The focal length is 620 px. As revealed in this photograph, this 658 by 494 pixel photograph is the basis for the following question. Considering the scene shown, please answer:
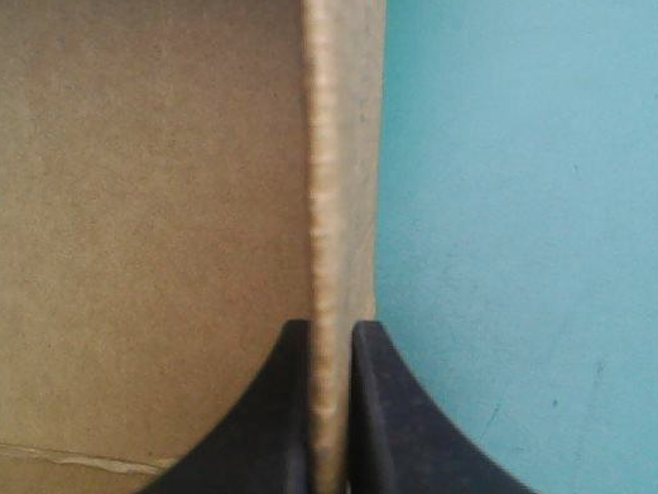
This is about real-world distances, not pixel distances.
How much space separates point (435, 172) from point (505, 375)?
158 mm

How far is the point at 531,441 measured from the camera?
0.411 m

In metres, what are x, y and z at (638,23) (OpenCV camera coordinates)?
(0.251, -0.181, 0.499)

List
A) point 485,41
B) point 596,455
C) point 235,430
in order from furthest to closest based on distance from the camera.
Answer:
1. point 485,41
2. point 596,455
3. point 235,430

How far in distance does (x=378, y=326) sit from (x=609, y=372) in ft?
1.161

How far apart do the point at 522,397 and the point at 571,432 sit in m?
0.035

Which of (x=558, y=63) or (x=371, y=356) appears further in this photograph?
(x=558, y=63)

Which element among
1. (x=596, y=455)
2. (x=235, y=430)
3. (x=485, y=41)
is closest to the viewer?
(x=235, y=430)

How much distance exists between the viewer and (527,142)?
48.0 cm

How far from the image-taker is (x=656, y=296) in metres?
0.429

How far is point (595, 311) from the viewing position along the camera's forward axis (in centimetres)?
43.2

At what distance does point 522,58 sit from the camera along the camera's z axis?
1.655 ft

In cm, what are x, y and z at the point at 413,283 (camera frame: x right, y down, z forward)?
(6.1, 2.6, 45.6)

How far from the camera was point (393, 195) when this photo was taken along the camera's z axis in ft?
1.581

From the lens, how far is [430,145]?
0.491 metres

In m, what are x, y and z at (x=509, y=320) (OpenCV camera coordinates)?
(0.125, 0.050, 0.438)

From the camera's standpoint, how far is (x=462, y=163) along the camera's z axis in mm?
482

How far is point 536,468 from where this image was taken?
40.5 cm

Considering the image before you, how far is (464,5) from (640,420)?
0.350 m

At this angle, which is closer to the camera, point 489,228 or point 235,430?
point 235,430

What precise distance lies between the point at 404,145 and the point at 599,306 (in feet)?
0.602

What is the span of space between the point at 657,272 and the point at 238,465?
43.0cm
